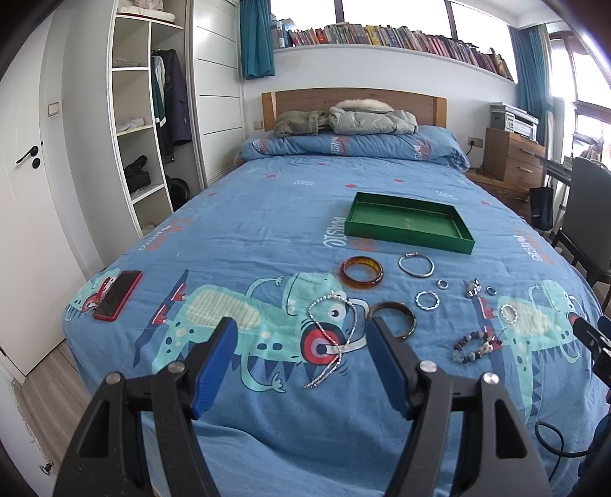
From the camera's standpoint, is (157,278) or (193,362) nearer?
(193,362)

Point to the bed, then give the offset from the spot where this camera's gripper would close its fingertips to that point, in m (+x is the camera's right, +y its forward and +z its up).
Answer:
(267,214), offset (-0.097, 0.512, 0.155)

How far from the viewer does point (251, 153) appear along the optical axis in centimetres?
144.3

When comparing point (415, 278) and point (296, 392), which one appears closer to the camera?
point (296, 392)

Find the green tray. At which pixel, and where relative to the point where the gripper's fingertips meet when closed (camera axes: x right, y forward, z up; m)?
[409,239], offset (0.227, 0.331, 0.073)

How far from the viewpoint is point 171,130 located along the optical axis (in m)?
1.140

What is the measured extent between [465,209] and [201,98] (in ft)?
5.465

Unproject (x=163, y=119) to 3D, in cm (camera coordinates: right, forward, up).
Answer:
(-85.1, 106.7, 84.4)

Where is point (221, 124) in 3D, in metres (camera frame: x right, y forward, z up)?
(-0.634, 1.548, 1.040)

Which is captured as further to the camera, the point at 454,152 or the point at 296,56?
the point at 296,56

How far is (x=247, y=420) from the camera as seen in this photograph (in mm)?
226

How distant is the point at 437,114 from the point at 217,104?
1.761 meters

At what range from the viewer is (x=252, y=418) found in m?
0.227

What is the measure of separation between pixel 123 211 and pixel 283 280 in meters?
0.989

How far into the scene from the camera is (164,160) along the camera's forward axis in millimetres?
1183

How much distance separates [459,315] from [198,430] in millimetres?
405

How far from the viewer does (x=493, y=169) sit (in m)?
1.411

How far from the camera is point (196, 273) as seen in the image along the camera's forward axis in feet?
1.477

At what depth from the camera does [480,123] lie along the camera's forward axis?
1387 millimetres
